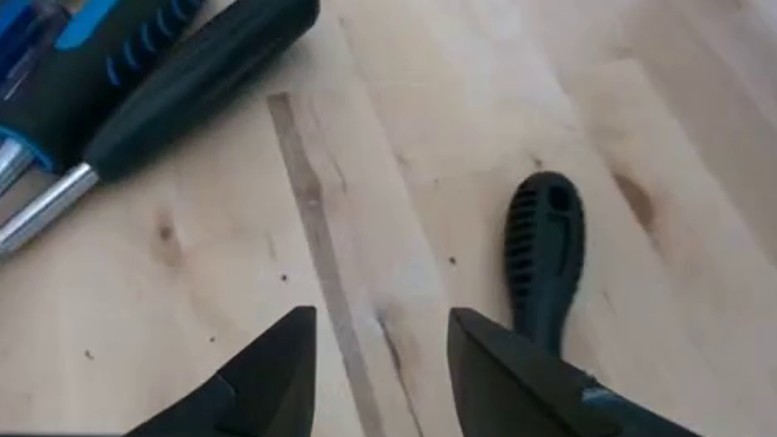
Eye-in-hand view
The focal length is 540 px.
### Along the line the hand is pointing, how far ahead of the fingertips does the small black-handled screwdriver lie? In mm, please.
In the pointing direction, the distance still to close between the jaws and the small black-handled screwdriver is 71 millimetres.

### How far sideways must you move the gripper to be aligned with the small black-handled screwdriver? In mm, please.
Measured sideways from the fingers, the position of the small black-handled screwdriver is 60 millimetres to the right.

